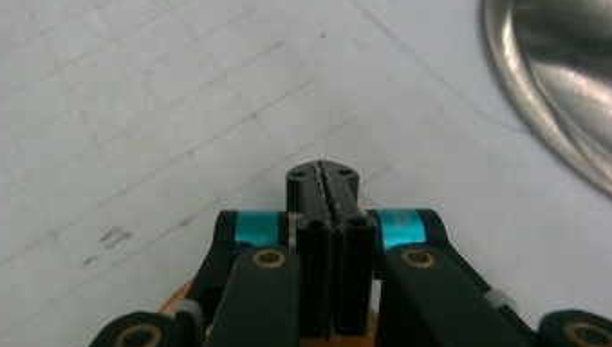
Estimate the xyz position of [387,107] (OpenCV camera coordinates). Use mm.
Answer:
(26, -21, 128)

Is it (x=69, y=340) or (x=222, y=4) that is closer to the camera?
(x=69, y=340)

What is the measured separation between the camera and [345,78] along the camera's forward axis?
5.23 inches

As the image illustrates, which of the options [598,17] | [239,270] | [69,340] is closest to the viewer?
[239,270]

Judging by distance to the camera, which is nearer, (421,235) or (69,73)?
(421,235)

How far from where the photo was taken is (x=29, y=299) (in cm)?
10.4

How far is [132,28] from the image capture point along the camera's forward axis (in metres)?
0.144

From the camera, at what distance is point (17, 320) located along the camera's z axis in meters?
0.101

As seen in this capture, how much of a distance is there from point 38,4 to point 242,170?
11.5 centimetres

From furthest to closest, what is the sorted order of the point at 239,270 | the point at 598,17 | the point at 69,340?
the point at 598,17, the point at 69,340, the point at 239,270

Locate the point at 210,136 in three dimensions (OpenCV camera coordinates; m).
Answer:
(-0.031, -0.012, 0.124)

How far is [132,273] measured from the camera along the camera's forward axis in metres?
0.107

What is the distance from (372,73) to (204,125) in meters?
0.058

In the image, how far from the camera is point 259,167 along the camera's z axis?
12.0cm

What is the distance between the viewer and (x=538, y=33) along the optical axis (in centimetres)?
13.4

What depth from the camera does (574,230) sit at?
111mm

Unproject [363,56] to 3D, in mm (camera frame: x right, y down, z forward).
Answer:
(19, -40, 136)

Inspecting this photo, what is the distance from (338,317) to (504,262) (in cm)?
5.7

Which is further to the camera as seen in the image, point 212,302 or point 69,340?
point 69,340

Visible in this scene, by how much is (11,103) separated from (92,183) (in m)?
0.048

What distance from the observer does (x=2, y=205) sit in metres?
0.115

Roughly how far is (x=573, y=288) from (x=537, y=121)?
4.8 cm
